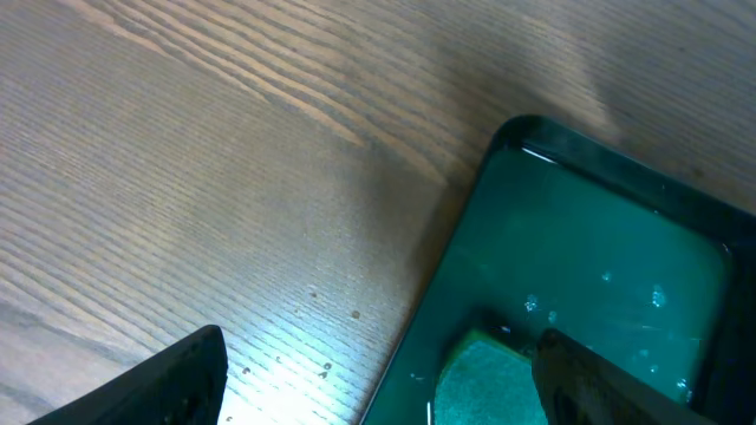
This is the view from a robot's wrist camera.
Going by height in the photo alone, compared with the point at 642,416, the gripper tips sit higher.
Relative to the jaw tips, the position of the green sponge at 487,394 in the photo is lower.
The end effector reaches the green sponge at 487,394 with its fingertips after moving 58 mm right, 106 mm down and 71 mm forward.
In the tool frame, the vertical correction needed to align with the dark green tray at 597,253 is 62 mm down.
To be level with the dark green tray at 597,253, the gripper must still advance 143 mm.
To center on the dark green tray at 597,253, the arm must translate right.
